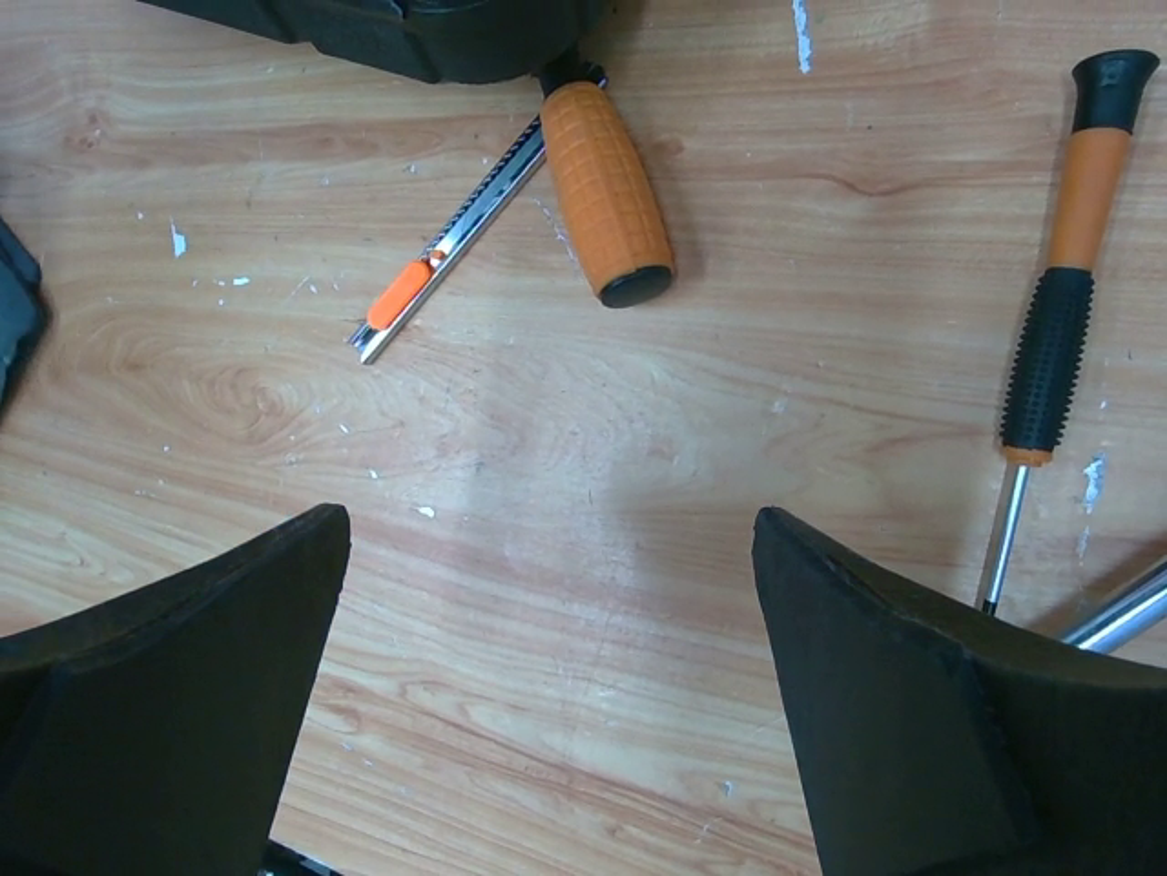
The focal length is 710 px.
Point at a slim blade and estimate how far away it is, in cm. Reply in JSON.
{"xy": [447, 247], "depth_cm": 23.8}
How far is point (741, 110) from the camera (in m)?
0.203
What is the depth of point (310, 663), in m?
0.131
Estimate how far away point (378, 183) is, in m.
0.254
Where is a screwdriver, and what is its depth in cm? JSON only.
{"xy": [1058, 311], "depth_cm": 16.2}
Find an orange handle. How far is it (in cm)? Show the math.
Pixel: (606, 196)
Edge pixels: (563, 85), (643, 299)
Apparent span = √((643 - 563)² + (299 - 85)²) = 228 px
Real span ≈ 6.6 cm
Depth = focal length · real span / apparent span = 710 · 6.6 / 228 = 20.6 cm
